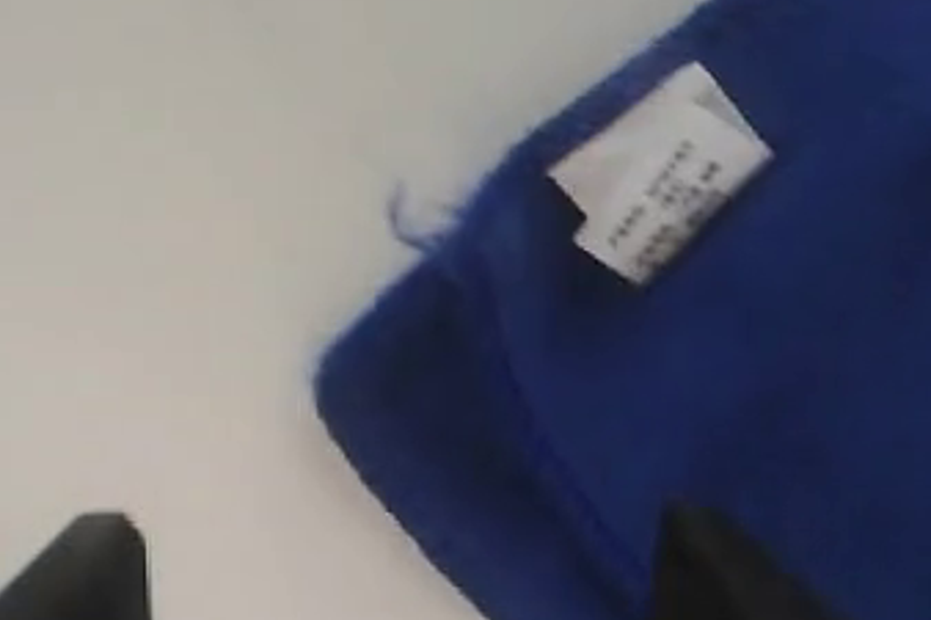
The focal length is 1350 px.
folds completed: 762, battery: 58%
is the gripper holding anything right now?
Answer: no, its jaws are open and it doesn't seem to be holding anything.
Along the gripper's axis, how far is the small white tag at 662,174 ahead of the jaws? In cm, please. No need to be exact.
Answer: 9
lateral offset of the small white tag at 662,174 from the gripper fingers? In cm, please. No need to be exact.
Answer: right: 4
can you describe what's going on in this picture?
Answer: a piece of blue fabric with a stitched hem is lying on a plain pale surface. there's a white label with blurry dark print on it, and a loose thread sticks out from the edge. the dark tips of a gripper show at the bottom of the view.
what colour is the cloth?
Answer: deep blue
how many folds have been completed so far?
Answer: 762 folds have been completed.
